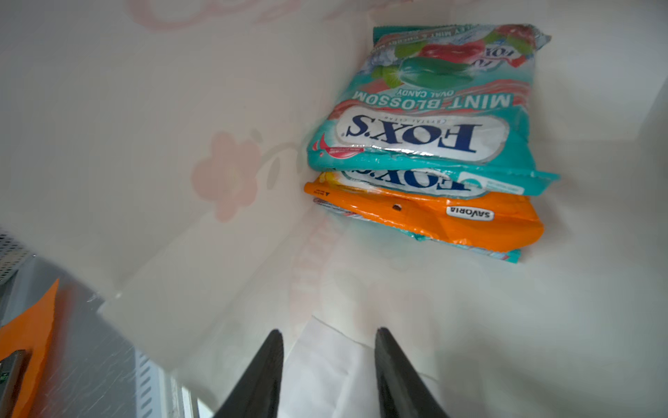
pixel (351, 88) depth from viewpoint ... 17.5 cm
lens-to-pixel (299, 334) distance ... 13.2 cm
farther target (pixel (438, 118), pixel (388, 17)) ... pixel (388, 17)
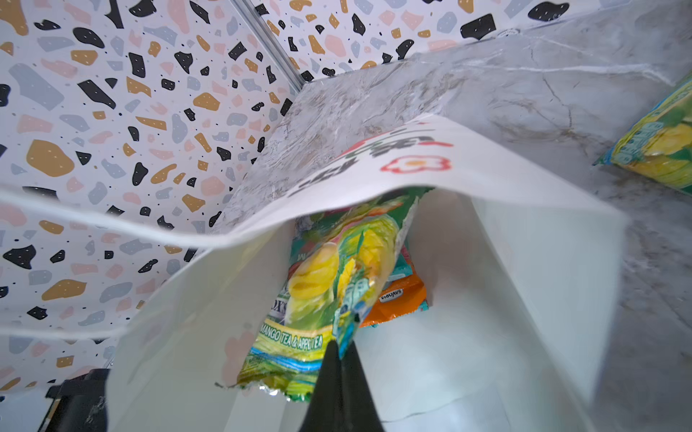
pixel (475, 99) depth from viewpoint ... 37.1 cm
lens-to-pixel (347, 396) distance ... 6.6 cm
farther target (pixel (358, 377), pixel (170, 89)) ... pixel (170, 89)
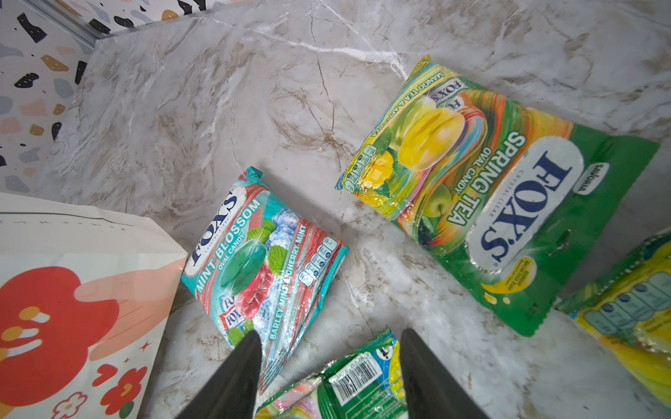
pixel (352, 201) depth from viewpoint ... 22.1 cm
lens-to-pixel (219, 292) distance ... 20.9 cm
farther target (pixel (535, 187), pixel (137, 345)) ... pixel (137, 345)
